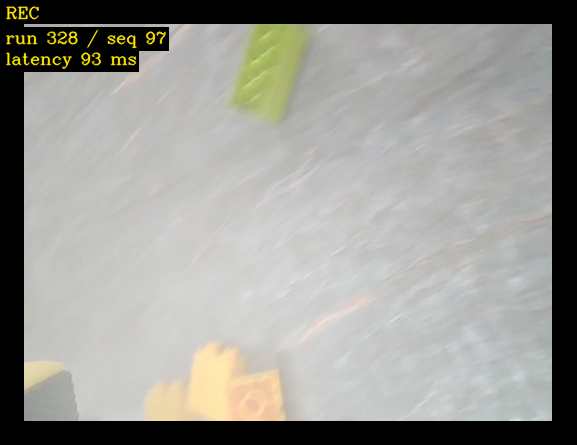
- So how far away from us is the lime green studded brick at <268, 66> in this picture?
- about 34.8cm
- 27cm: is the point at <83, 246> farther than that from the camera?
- yes
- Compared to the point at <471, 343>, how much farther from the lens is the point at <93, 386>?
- about 16.9cm
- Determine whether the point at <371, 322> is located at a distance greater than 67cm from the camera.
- no
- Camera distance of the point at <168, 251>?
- about 41.2cm
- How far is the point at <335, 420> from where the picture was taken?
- about 32.2cm
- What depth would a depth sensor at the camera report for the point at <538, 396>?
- about 25.8cm
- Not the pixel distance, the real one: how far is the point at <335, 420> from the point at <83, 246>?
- about 26.3cm
